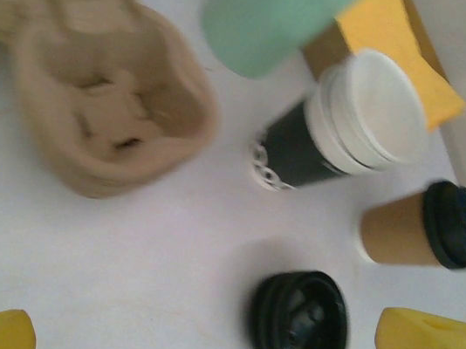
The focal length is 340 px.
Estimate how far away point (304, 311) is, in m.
0.289
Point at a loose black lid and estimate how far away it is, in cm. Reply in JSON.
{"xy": [300, 326], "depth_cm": 28.4}
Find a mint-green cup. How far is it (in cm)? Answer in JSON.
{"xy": [268, 25], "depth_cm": 30.4}
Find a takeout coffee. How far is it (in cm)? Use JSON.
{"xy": [338, 126], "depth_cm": 23.7}
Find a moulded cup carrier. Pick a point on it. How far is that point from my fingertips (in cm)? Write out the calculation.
Where the fingertips would meet: at (204, 327), depth ≈ 9.4 cm
Moulded cup carrier: at (115, 112), depth ≈ 22.9 cm
Forward = object depth - fingertip depth = 22.9 - 9.4 = 13.5 cm
Right of the fingertips ≈ -5.7 cm
Down from the fingertips ≈ -9.3 cm
Total distance = √(forward² + right² + down²) = √(13.5² + (-5.7)² + (-9.3)²) = 17.4 cm
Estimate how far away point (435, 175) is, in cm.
52.3
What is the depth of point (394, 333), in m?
0.086
